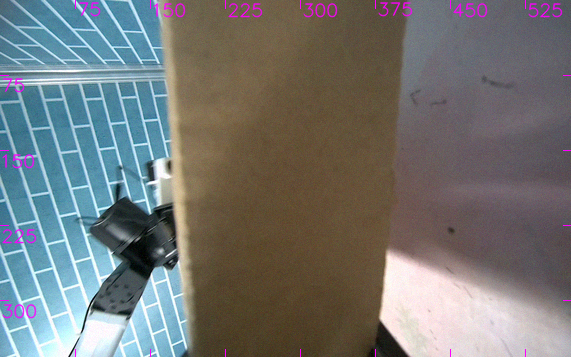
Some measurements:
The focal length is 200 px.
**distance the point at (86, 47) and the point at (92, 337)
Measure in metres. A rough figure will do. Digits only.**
0.56

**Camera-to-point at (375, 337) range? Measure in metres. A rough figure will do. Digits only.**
0.06

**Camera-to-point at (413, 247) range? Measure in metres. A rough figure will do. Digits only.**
0.12

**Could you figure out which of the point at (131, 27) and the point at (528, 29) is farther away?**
point at (131, 27)

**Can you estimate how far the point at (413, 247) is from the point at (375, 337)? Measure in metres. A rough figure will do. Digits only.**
0.07

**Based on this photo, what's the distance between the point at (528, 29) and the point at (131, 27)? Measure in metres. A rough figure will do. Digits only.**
0.61

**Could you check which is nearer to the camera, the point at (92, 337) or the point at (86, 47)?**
point at (92, 337)

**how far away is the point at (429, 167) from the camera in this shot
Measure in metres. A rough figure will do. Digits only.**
0.10

